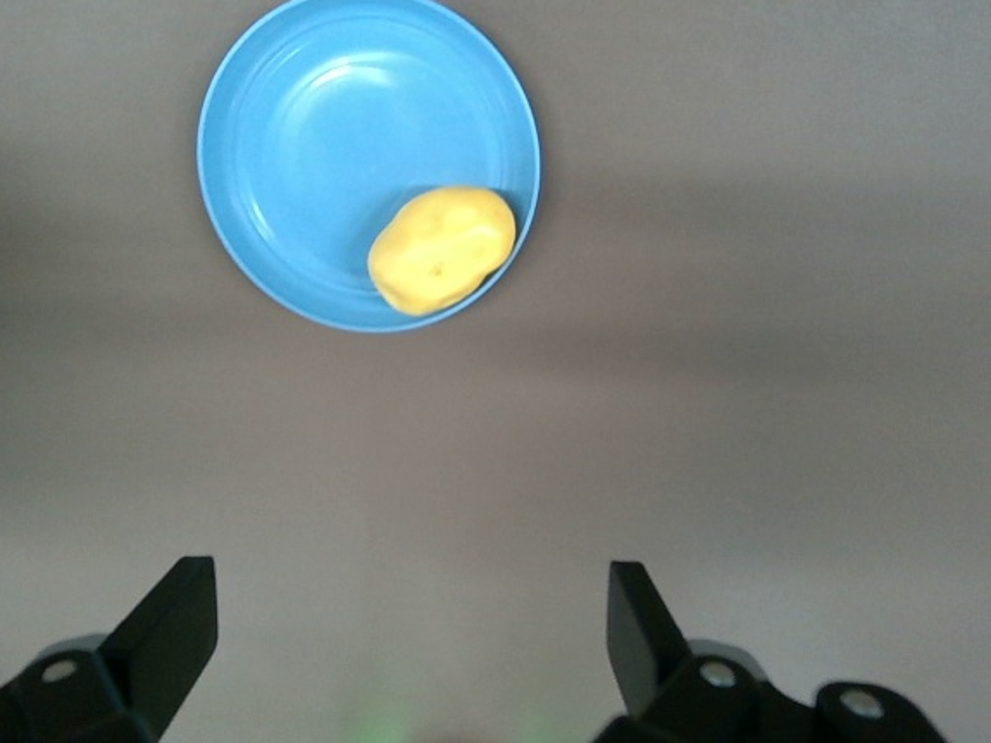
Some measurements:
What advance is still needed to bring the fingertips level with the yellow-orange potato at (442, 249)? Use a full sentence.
The axial distance from the jaws to the yellow-orange potato at (442, 249) is 23 cm.
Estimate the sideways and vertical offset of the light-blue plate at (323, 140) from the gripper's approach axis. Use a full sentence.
The alignment correction needed for the light-blue plate at (323, 140) in gripper coordinates is 7 cm to the left and 15 cm up.
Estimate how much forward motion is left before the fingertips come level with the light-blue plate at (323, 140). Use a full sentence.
Ignoring sideways offset, the light-blue plate at (323, 140) is ahead of the fingertips along the tool axis by 26 cm.
